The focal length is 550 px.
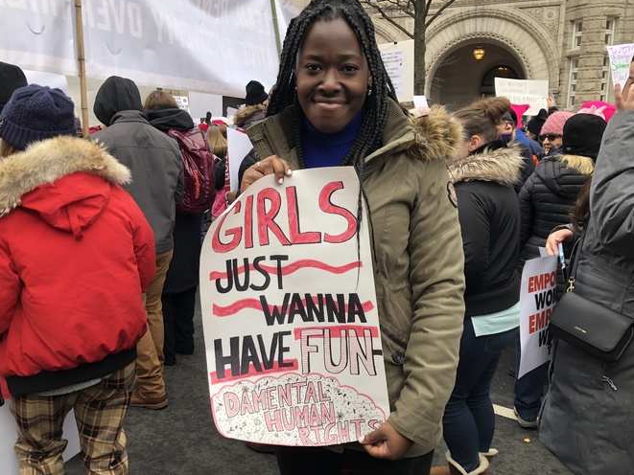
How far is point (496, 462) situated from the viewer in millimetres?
3193

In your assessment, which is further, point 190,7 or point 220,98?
point 220,98

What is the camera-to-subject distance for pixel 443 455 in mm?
3267

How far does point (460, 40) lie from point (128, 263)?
1842 centimetres

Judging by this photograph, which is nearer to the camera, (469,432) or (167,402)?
(469,432)

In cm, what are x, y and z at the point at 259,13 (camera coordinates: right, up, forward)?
(-45, 176, 430)

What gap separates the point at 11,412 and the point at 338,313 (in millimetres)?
1411

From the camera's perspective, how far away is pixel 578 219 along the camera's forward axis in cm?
214

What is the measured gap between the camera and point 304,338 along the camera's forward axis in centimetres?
147

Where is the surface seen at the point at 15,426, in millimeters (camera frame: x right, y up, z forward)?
(-1147, -721, 2072)

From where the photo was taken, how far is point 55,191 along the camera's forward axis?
1880 millimetres

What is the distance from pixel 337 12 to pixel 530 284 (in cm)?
152

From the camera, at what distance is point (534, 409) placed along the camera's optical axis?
3555 mm

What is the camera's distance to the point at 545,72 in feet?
57.5

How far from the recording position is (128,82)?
141 inches

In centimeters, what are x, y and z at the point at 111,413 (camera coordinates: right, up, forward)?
(-84, -72, 223)

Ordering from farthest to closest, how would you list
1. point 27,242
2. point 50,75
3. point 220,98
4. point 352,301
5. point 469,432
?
point 220,98
point 50,75
point 469,432
point 27,242
point 352,301

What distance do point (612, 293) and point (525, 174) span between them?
11.1 feet

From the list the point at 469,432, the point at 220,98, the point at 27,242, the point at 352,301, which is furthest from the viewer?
the point at 220,98

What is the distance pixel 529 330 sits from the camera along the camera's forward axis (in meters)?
2.29

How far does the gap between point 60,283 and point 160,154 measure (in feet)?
5.74

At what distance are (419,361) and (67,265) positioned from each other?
1.25 m

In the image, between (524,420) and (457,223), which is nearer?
(457,223)
